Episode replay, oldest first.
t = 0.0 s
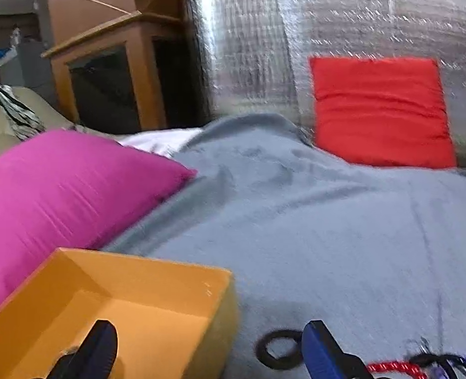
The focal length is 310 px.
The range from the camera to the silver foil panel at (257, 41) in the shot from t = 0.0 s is 36in.
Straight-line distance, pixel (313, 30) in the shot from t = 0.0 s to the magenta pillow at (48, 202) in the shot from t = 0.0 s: 34in.
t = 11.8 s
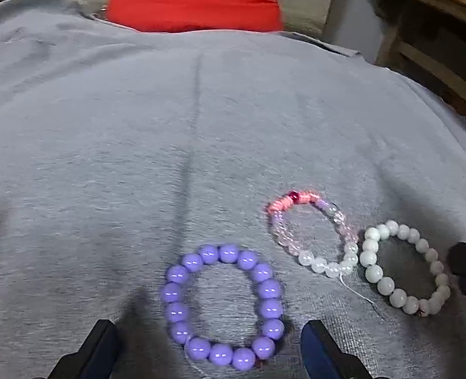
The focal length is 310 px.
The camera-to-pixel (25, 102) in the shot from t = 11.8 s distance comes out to 10in.
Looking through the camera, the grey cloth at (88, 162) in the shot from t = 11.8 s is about 7in away.
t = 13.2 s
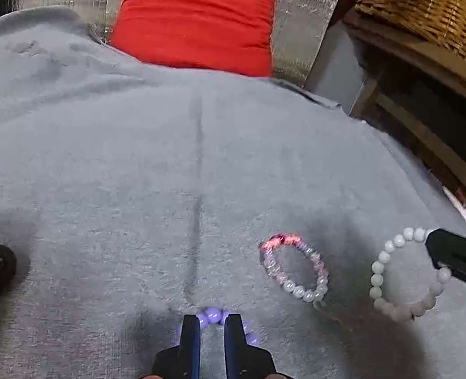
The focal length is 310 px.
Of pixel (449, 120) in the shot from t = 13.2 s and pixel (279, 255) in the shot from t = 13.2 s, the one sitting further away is pixel (449, 120) in the shot from t = 13.2 s.
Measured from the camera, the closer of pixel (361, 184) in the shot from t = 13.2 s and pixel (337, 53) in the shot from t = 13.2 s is pixel (361, 184) in the shot from t = 13.2 s.
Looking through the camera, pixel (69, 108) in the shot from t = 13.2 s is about 13in away.
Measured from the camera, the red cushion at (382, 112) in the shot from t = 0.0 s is 28in away.
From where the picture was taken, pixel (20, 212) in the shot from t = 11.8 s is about 6in away.
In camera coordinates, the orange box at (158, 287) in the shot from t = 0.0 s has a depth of 10in.
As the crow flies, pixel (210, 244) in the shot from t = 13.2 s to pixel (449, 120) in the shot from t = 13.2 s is 37in.
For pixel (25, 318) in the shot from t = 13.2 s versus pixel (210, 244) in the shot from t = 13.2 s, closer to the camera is pixel (25, 318) in the shot from t = 13.2 s.
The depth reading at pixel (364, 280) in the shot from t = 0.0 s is 11in.
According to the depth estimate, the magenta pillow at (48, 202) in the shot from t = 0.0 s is 13in from the camera.
